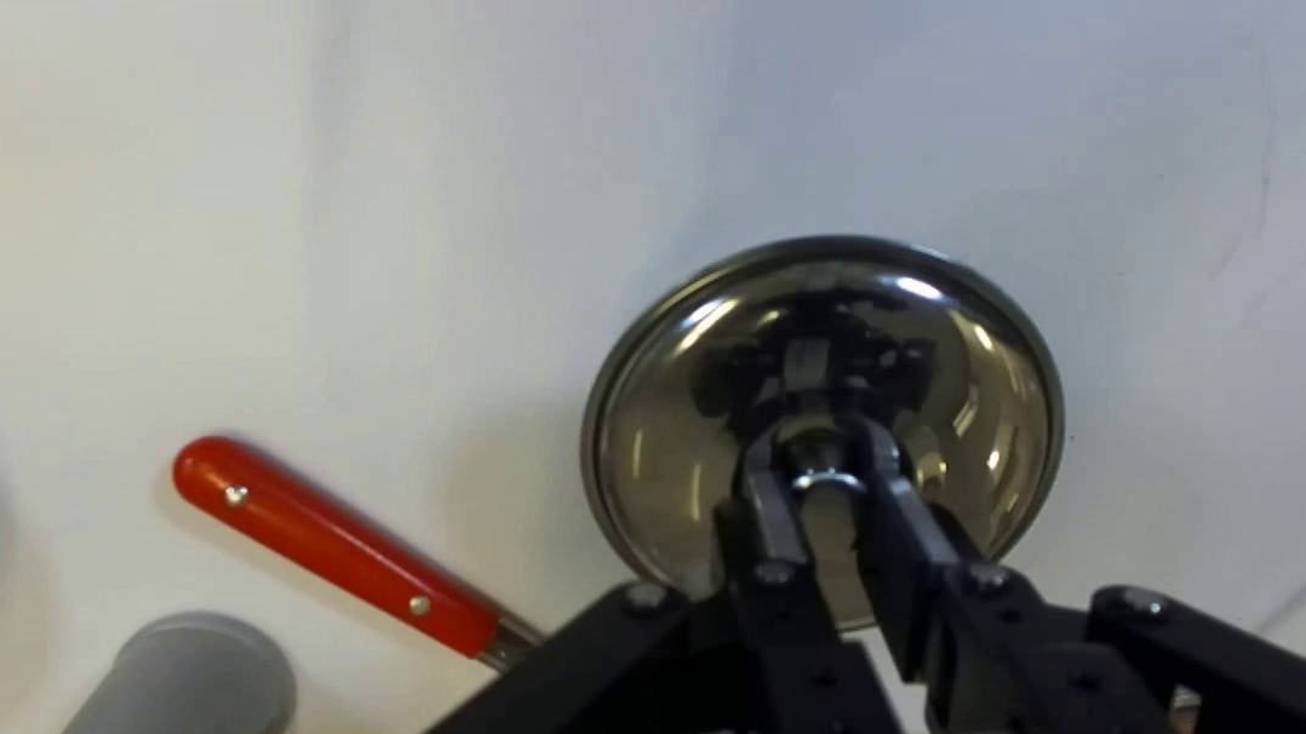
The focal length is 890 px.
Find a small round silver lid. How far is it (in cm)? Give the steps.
Position in the image: (824, 310)
Endpoints: (582, 438), (1057, 378)
Span in the image = √((1057 − 582)² + (438 − 378)²) = 479 px
Actual span ≈ 10.5 cm
Depth = focal length × actual span ÷ span in the image = 890 × 10.5 ÷ 479 = 19.5 cm
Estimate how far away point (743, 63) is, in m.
0.20
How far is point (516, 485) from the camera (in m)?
0.23
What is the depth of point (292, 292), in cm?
20.9
